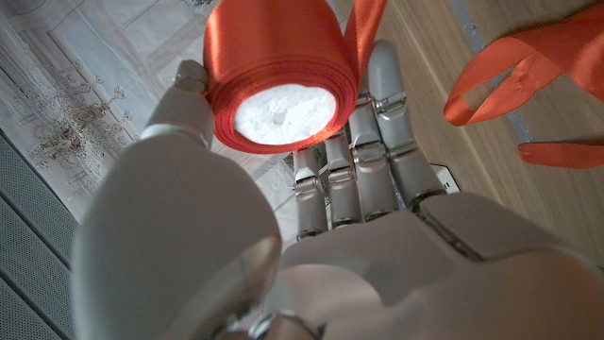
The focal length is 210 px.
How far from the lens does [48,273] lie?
3.229ft

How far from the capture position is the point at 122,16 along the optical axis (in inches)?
19.61

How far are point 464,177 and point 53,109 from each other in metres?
0.994

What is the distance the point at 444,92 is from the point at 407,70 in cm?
9.3

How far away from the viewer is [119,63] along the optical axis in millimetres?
507

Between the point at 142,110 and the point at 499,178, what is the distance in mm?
795

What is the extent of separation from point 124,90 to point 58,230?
3.370ft

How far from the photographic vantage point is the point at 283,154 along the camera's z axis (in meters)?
0.542

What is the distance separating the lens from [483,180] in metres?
0.445

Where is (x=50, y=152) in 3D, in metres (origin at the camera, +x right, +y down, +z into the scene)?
(-0.602, -0.052, 0.512)

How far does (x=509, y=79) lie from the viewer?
11.17 inches

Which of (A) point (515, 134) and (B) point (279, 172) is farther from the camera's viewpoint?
(B) point (279, 172)

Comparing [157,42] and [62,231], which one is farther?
[62,231]

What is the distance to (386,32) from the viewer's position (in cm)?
43.5

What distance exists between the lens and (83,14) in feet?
1.625

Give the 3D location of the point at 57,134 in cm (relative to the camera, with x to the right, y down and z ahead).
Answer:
(-59.4, -9.3, 51.9)

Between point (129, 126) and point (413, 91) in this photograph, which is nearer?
point (413, 91)
